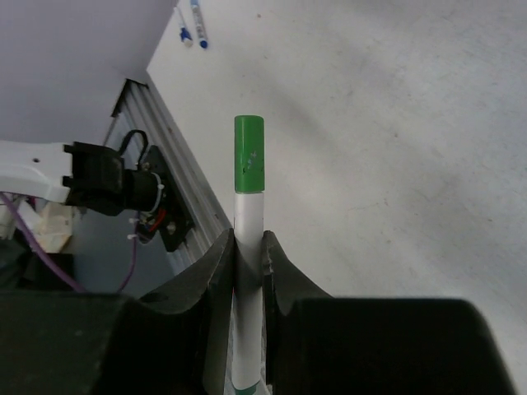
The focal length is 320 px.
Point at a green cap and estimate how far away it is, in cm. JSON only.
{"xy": [249, 152], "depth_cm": 12.7}
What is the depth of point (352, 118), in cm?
30.3
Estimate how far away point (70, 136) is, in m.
0.706
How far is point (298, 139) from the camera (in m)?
0.346
